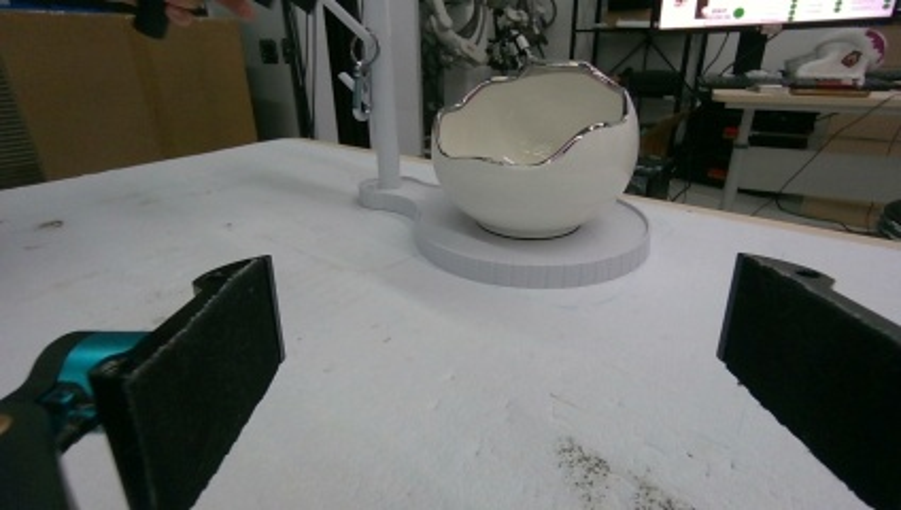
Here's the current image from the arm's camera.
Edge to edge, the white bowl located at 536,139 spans 4.8 in.
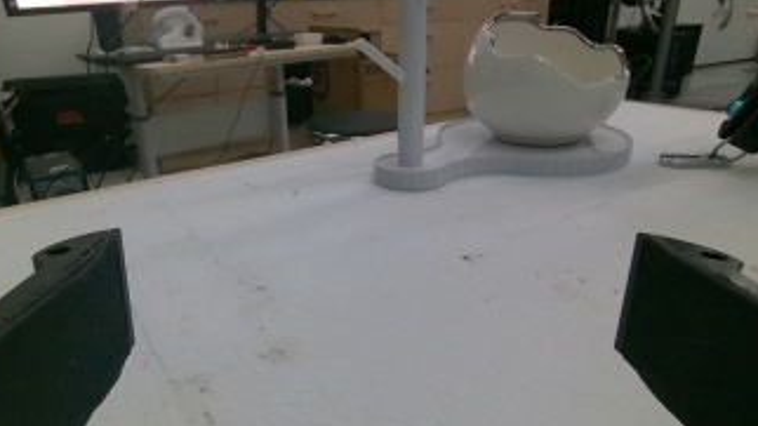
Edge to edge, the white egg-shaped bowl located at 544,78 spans 4.8 in.
